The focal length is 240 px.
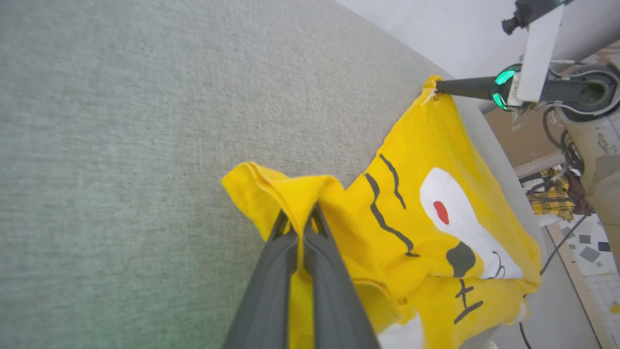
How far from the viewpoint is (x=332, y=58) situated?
0.230m

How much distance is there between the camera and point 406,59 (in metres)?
0.357

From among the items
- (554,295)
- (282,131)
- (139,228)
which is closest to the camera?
(139,228)

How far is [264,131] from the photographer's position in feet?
0.487

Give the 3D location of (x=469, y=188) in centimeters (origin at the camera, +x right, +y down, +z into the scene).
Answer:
(17.8, 2.4, 26.3)

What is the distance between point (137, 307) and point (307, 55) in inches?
8.02

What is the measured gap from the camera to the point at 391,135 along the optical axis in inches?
8.60

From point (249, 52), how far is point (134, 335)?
0.559ft

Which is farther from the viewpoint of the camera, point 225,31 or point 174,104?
point 225,31

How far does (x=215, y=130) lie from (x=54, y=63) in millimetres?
75

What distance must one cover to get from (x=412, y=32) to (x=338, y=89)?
0.557 metres

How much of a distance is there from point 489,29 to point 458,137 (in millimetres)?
581

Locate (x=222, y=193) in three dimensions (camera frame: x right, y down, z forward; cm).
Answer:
(-4.4, 1.3, 12.2)

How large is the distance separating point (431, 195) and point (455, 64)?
742 millimetres

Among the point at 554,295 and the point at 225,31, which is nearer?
the point at 225,31

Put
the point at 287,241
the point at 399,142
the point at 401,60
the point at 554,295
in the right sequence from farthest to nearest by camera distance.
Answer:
the point at 554,295, the point at 401,60, the point at 399,142, the point at 287,241

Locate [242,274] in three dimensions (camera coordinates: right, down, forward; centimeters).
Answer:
(-3.2, 5.2, 11.7)

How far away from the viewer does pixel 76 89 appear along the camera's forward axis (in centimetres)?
10.3

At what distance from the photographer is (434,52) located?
69.3 centimetres

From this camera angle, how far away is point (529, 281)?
270mm

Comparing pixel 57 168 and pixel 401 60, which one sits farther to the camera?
pixel 401 60

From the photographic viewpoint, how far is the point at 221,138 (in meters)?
0.132

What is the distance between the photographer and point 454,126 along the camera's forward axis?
0.305 metres
